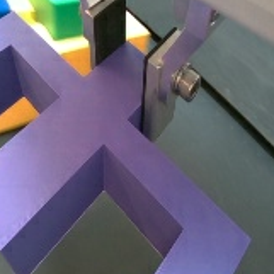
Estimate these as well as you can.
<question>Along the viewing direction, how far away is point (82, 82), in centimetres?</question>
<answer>13.8 cm</answer>
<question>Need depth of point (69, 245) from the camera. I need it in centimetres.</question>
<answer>18.3 cm</answer>
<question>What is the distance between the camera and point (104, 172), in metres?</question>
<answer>0.131 m</answer>
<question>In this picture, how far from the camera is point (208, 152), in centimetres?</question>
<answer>26.8 cm</answer>
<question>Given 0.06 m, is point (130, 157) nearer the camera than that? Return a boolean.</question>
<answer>false</answer>
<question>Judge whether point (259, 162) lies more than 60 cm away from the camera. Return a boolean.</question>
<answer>false</answer>
